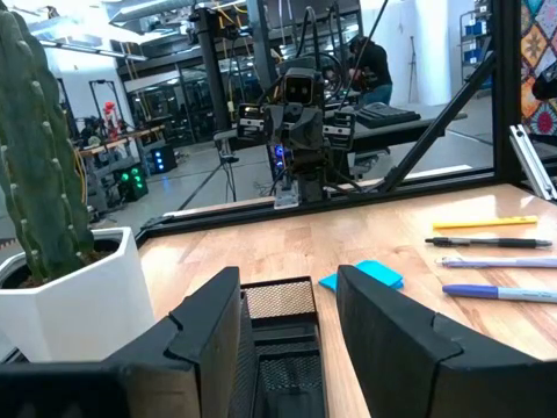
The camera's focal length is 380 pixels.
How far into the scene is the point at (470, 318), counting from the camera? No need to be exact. 38 centimeters or so.
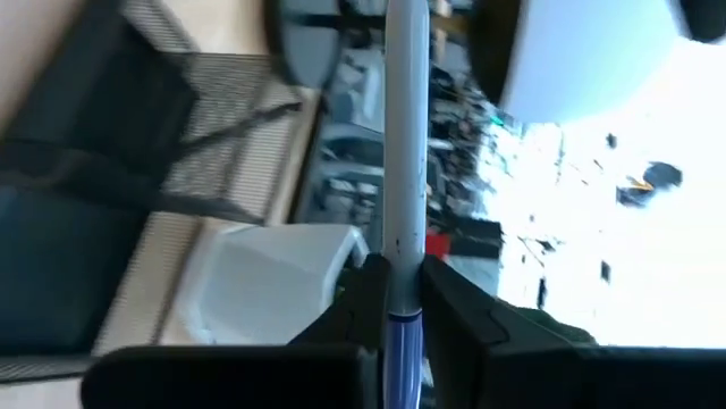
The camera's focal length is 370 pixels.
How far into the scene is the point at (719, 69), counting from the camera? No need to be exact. 339 centimeters or so.
